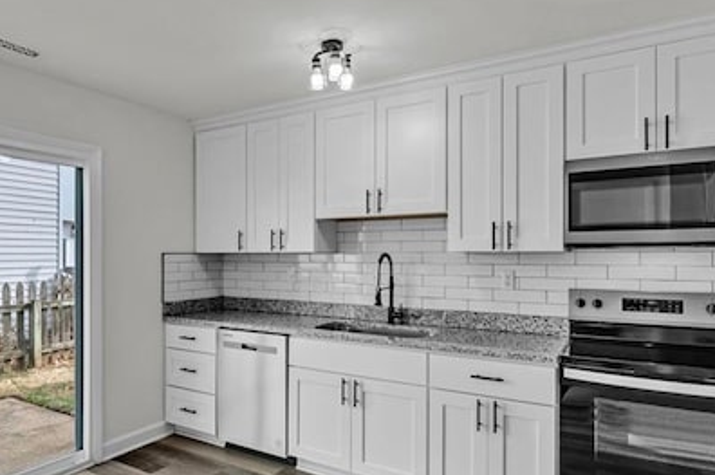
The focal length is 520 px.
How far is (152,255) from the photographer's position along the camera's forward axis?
3.73 meters

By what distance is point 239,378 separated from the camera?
3.48m

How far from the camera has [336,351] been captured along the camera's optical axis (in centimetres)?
313

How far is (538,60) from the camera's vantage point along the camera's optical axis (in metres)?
2.87

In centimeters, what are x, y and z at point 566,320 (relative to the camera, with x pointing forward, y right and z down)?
(308, 119, 48)

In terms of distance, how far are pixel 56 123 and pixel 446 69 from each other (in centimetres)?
238

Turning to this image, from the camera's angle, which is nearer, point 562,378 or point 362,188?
point 562,378

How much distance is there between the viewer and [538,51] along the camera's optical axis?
2.86 metres

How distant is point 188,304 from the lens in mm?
4071

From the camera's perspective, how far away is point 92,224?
3253 mm

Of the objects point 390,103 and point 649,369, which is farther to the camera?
point 390,103

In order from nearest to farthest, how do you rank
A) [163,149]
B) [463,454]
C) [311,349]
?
[463,454] < [311,349] < [163,149]

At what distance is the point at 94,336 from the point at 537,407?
2.68 m

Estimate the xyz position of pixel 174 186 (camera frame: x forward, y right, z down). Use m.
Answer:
(3.94, -1.43, -0.39)

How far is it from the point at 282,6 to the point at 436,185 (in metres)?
1.37

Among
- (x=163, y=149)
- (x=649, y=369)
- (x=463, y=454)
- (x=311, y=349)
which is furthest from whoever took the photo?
(x=163, y=149)

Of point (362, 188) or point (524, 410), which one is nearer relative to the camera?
point (524, 410)

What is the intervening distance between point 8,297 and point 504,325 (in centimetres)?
295

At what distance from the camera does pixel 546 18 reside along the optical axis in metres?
2.51

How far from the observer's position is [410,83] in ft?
10.6

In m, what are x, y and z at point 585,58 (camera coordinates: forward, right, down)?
(2.78, 1.15, -0.90)

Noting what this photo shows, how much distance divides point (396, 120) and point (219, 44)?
1169mm

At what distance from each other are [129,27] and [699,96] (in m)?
2.69
